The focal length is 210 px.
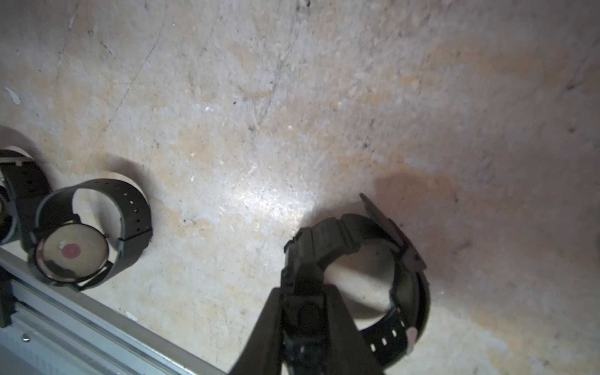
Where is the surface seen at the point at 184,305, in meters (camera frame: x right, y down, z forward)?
(-0.092, 0.088, 0.164)

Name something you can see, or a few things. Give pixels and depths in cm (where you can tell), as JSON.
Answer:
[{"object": "chunky watch", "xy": [327, 239]}, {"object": "slim watch", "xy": [72, 253], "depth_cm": 14.7}]

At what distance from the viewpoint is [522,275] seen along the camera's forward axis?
9.8 centimetres

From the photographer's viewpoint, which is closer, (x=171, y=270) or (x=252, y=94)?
(x=252, y=94)

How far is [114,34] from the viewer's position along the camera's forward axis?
128 millimetres

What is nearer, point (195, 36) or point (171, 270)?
point (195, 36)

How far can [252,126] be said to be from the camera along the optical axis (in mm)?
117

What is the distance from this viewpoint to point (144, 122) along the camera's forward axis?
0.447 feet

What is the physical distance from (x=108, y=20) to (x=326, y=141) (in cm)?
15.0

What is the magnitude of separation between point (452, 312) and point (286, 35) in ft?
0.514

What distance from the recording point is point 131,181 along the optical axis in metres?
0.151

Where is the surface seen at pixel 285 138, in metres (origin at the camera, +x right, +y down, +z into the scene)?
(-0.009, -0.023, 0.114)

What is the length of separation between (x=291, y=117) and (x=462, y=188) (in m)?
0.088

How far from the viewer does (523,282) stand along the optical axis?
0.098 m

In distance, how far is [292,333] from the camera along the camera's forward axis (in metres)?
0.075

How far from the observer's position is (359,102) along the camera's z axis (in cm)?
10.0

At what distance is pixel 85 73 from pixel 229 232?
0.139 meters

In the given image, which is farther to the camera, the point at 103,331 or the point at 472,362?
the point at 103,331
